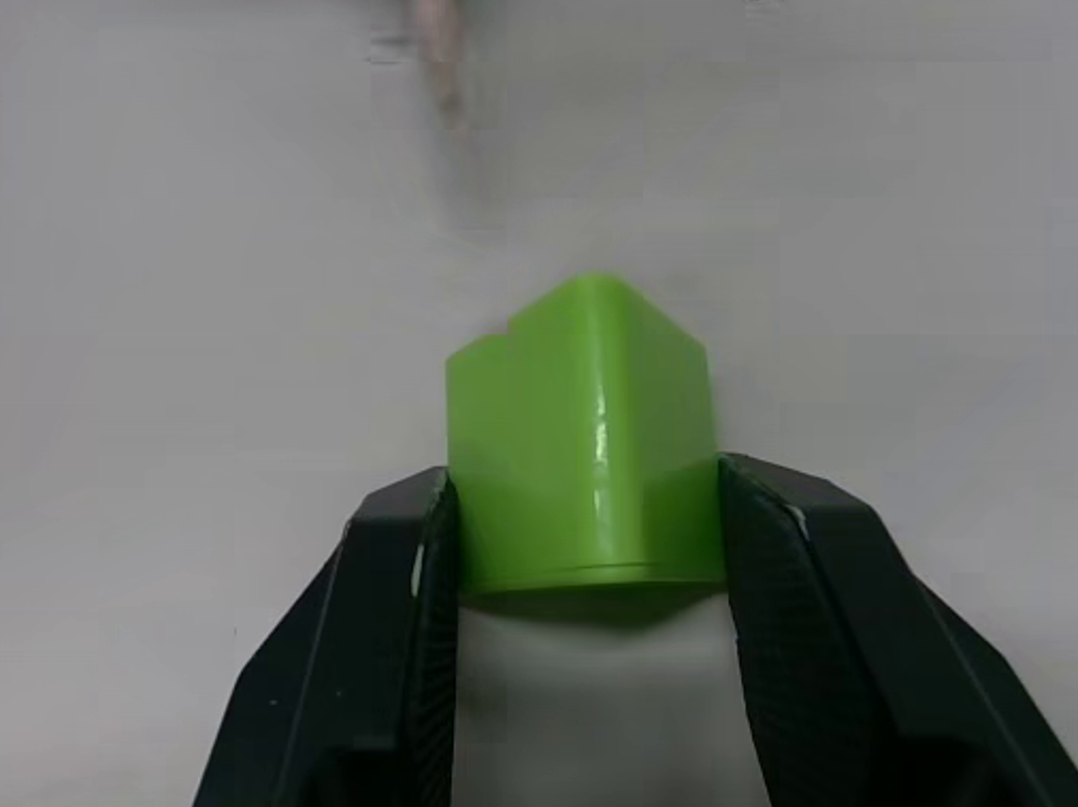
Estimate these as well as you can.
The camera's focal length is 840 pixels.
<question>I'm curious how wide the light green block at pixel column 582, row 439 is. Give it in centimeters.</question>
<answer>3.0</answer>
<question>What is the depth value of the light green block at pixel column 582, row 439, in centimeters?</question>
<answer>8.2</answer>
